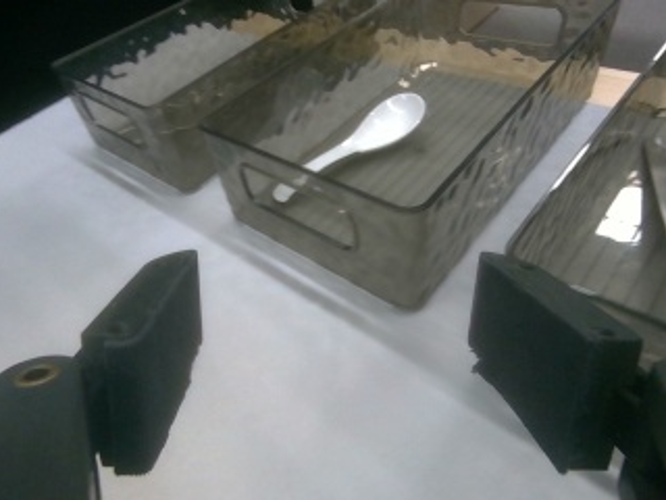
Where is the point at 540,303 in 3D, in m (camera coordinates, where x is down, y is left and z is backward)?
(0.009, -0.034, -0.079)

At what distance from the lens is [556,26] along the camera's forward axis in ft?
1.173

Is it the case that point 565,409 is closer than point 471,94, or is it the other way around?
point 565,409

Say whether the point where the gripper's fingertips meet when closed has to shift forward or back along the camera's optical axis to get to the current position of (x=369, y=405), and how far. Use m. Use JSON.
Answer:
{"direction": "forward", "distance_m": 0.104}

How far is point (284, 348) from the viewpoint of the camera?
0.242m

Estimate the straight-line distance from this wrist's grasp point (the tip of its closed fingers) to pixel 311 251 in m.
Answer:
0.159

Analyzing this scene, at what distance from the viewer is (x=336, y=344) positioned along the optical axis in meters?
0.241

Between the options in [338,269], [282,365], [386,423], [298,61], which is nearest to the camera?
[386,423]

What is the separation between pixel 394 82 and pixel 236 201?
0.205 metres

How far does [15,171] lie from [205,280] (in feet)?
0.838

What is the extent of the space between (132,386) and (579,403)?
6.6 centimetres

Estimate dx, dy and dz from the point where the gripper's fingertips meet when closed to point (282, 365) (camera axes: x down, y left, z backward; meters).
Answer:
(0.054, 0.026, -0.123)

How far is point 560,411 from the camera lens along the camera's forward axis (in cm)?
7.5

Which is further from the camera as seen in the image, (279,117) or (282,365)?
(279,117)

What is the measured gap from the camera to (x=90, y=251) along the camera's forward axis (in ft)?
1.021

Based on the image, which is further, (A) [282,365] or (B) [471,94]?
(B) [471,94]

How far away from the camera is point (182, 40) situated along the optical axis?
442 millimetres

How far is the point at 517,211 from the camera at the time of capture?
0.291m

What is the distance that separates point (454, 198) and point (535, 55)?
231 millimetres

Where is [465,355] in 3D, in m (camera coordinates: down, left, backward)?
(0.052, -0.065, -0.230)

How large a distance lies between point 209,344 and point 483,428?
14.5 centimetres

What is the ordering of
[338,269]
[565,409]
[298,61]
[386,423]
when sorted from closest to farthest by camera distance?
[565,409] < [386,423] < [338,269] < [298,61]

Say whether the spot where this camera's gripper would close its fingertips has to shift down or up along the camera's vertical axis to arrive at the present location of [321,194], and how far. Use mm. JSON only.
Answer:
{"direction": "up", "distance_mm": 34}

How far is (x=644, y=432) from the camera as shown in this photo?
0.065 metres

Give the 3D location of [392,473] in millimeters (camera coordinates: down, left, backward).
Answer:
(96, -25, -195)

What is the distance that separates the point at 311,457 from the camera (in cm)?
20.3

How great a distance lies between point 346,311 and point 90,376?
197mm
